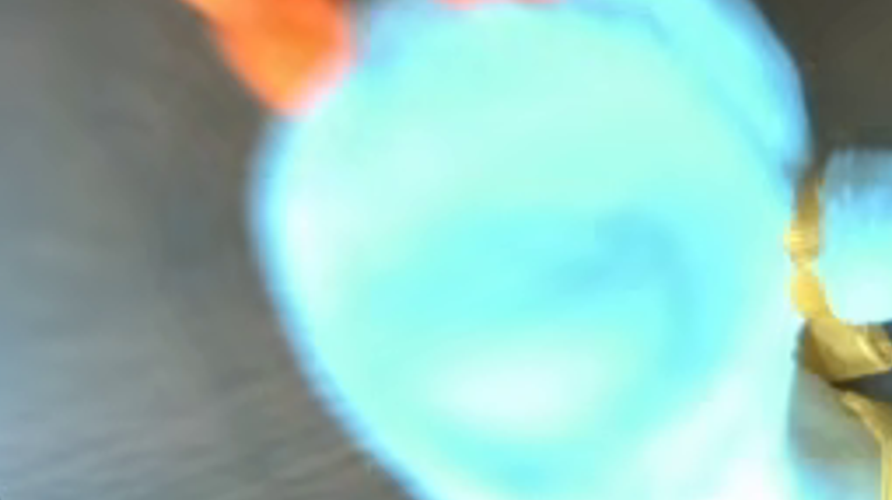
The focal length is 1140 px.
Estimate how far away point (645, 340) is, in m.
0.136
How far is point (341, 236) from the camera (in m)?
0.143
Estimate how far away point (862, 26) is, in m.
0.196
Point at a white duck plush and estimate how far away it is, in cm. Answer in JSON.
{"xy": [582, 274], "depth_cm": 13.5}
